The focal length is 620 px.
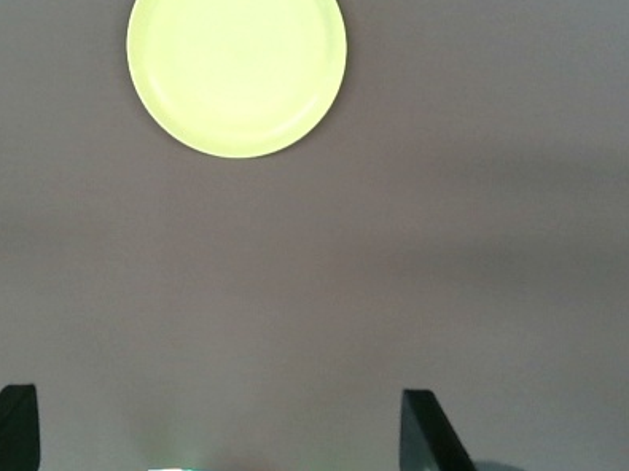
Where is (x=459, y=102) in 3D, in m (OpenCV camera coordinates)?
(0.127, -0.117, 0.544)

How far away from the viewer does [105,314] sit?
0.615 m

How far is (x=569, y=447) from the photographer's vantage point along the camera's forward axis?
0.690 metres

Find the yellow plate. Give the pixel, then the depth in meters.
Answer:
(234, 45), 0.515 meters

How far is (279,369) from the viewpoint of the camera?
64.5cm

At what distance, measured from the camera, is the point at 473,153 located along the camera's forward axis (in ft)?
1.847

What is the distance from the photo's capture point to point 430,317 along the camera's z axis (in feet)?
2.055

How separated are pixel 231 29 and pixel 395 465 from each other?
1.598 ft

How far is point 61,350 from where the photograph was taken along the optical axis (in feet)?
2.066

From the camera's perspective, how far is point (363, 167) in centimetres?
56.5

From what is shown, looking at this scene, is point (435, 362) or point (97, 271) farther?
point (435, 362)

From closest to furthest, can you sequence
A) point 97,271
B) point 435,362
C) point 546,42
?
1. point 546,42
2. point 97,271
3. point 435,362

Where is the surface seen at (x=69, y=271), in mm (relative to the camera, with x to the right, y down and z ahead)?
(-242, 35, 596)

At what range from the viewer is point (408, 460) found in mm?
148

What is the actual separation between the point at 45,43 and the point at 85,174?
0.402 feet

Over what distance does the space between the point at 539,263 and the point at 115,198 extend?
15.99 inches

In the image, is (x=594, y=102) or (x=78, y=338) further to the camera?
(x=78, y=338)

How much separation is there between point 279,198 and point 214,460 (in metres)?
0.312
